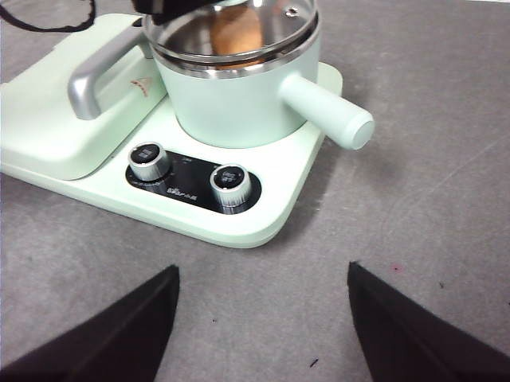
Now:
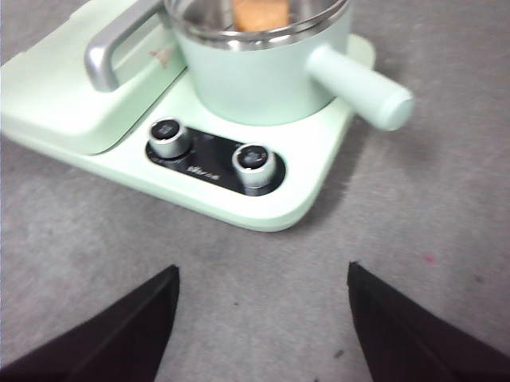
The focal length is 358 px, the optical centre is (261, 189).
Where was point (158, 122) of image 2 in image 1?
[138, 147]
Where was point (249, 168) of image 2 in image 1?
[225, 188]
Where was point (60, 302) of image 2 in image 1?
[40, 325]
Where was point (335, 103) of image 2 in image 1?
[306, 126]
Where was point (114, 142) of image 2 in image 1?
[95, 167]
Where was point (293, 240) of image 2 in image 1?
[270, 256]
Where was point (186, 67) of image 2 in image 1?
[167, 94]
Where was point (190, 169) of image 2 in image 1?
[169, 190]
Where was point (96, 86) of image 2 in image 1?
[78, 113]
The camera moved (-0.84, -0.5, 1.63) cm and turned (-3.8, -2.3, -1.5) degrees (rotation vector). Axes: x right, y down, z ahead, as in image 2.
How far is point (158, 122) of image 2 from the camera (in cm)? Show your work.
In image 1: (138, 147)
Lens distortion: small
Corrected for the turn = (138, 147) rotated by (3.8, 2.3, 1.5) degrees = (154, 120)
Shift in x = 154 - 158 = -4 px, too small to triangulate
Depth by eye ~ 31.9 cm
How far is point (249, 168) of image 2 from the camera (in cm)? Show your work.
In image 1: (225, 188)
Lens distortion: small
Corrected for the turn = (225, 188) rotated by (3.8, 2.3, 1.5) degrees = (240, 164)
Shift in x = 240 - 249 = -9 px, too small to triangulate
Depth by eye ~ 28.1 cm
